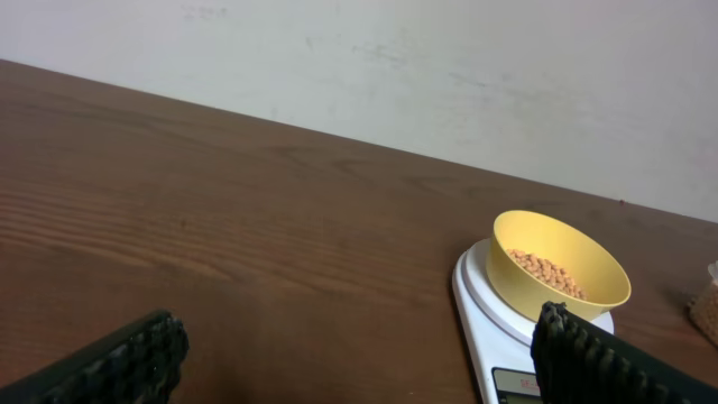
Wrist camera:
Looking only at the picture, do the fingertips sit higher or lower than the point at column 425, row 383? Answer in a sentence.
In the picture, the fingertips appear higher than the point at column 425, row 383.
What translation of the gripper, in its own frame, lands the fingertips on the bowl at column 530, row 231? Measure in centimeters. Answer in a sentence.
In the end effector's own frame, reaching the bowl at column 530, row 231 takes a move of 17.1 centimetres right, 11.8 centimetres down and 24.9 centimetres forward.
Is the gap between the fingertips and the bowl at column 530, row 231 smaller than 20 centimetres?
nope
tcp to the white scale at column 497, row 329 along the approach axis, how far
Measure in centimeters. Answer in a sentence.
The fingertips would come level with the white scale at column 497, row 329 after a forward move of 15.6 centimetres.
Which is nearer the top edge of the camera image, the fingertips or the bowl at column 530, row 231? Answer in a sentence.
The bowl at column 530, row 231 is nearer the top of the camera image than the fingertips.
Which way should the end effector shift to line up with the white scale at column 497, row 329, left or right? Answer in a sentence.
With respect to the fingers, the white scale at column 497, row 329 is located on the right.
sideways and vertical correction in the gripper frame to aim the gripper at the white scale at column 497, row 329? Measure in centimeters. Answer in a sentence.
The sideways and vertical offset from the gripper's axis to the white scale at column 497, row 329 is 11.4 centimetres right and 15.7 centimetres down.
